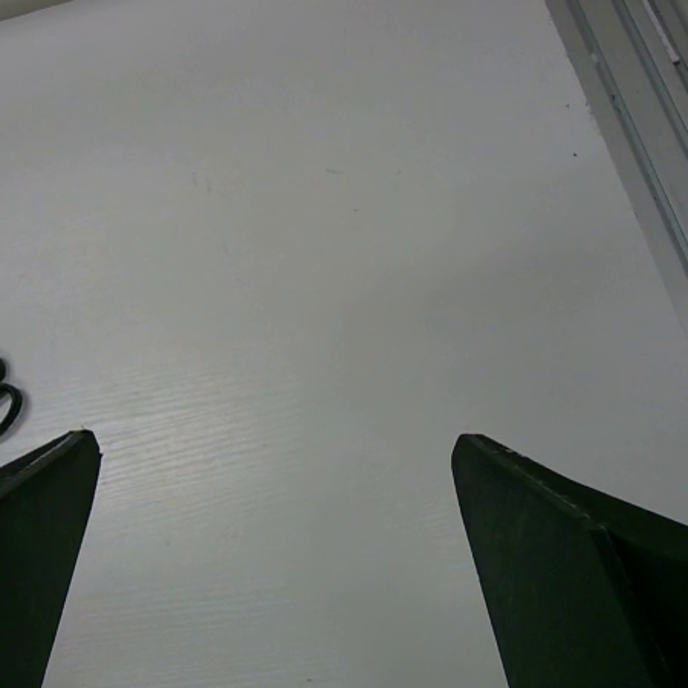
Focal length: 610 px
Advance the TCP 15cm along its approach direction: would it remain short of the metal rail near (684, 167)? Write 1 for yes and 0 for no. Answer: 1
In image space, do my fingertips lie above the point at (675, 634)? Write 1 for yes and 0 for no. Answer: 1.
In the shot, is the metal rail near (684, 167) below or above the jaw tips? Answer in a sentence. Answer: In the shot, the metal rail near (684, 167) is above the jaw tips.
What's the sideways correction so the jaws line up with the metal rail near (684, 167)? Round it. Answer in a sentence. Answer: The side-to-side move that centers the gripper on the metal rail near (684, 167) is 26cm to the right.
